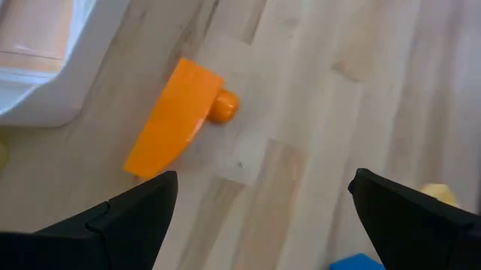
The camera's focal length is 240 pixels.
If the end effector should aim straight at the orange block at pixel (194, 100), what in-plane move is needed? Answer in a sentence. Go 4.7 cm left and 1.8 cm up.
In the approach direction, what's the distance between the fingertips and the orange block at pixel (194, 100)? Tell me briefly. Something like 8.8 cm.
